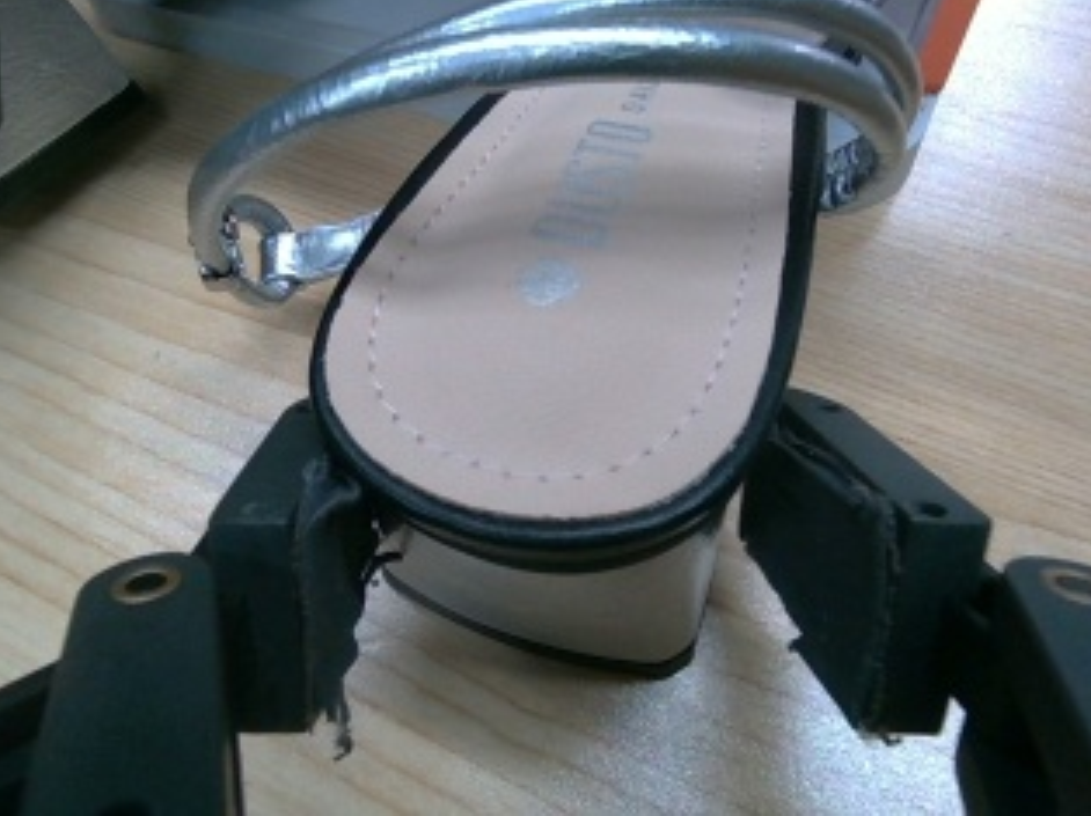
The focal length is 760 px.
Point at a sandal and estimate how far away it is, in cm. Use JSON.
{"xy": [564, 314], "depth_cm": 7.3}
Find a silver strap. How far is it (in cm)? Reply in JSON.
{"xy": [710, 32], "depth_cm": 6.1}
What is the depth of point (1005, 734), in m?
0.063
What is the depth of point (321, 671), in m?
0.072
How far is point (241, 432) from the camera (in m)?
0.141
